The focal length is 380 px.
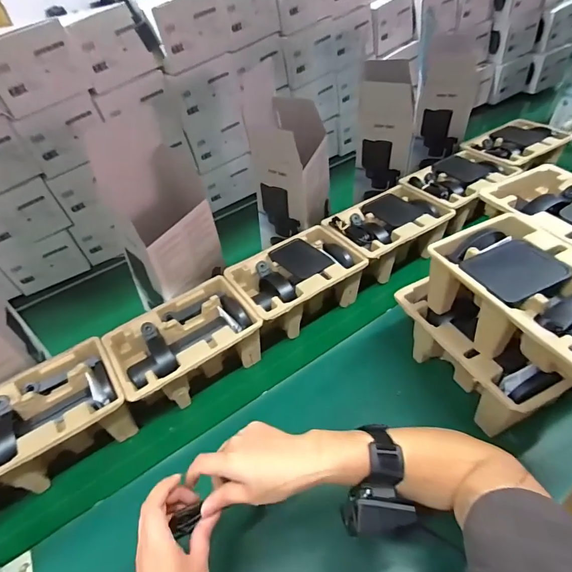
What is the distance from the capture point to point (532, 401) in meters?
0.483

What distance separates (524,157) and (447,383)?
0.610 m

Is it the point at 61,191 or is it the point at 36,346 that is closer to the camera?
the point at 36,346

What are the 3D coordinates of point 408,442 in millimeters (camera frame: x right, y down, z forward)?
(132, 169, 420)

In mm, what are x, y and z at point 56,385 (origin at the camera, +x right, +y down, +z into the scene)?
(-352, 152, 563)

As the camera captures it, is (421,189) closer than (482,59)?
Yes

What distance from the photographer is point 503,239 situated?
1.750 feet

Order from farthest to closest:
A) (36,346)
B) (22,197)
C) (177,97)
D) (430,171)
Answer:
(430,171)
(177,97)
(22,197)
(36,346)

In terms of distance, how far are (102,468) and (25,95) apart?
0.632 m

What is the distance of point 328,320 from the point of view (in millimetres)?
728

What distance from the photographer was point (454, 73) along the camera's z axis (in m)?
0.897

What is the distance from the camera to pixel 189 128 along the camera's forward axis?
0.845m

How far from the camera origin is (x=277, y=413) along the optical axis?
1.946 ft

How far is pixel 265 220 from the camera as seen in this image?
0.822 metres

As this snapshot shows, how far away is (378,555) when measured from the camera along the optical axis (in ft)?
1.501

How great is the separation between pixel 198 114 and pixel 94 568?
0.833 meters

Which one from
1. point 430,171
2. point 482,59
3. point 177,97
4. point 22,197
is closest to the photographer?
point 22,197

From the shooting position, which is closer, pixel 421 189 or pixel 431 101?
pixel 421 189

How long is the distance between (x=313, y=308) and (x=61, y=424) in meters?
0.449

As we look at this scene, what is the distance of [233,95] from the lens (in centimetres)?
86.3

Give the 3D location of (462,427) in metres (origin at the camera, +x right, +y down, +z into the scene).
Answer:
(0.248, 0.201, 0.555)

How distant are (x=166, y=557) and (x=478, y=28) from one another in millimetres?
1565

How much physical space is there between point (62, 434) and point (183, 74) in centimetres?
70.4
